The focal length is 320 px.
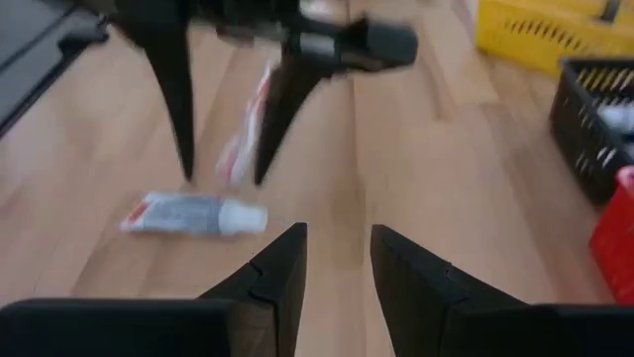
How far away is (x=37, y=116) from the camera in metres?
0.317

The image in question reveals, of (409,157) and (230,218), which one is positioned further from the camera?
(409,157)

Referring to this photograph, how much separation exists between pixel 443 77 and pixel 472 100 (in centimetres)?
4.1

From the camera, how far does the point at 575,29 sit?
0.910 ft

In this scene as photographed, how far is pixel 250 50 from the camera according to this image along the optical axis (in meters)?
0.376

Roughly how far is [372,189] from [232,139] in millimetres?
129

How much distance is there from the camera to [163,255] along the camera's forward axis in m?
0.214

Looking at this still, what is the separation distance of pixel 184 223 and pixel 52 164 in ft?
0.525

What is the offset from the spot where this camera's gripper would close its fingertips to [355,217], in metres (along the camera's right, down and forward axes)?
(0.018, 0.006, 0.116)

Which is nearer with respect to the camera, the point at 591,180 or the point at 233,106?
the point at 591,180

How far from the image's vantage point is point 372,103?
0.994 feet

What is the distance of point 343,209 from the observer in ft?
0.754

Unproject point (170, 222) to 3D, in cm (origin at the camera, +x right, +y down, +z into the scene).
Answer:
(-9.5, 2.7, 21.2)

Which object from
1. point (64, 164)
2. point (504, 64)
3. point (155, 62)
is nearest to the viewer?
point (155, 62)

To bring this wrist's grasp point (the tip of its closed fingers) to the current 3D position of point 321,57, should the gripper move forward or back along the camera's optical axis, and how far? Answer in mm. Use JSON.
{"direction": "forward", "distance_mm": 48}

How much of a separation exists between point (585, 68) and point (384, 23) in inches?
7.35

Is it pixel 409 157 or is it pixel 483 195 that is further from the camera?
pixel 409 157

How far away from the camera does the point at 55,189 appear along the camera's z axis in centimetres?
25.5

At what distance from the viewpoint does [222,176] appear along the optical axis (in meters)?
0.256

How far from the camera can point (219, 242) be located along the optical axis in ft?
0.716

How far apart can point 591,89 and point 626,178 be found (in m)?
0.125

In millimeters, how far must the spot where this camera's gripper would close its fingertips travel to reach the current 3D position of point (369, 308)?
97

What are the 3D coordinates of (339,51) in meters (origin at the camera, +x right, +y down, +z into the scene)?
(0.013, -0.069, 0.171)

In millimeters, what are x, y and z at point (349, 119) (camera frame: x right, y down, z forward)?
(31, -56, 290)

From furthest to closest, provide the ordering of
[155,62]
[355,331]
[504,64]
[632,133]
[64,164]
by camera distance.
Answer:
1. [504,64]
2. [64,164]
3. [632,133]
4. [355,331]
5. [155,62]

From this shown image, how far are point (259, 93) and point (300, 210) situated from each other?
0.482 ft

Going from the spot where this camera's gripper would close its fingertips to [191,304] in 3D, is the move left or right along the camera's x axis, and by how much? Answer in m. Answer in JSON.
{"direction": "left", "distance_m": 0.024}
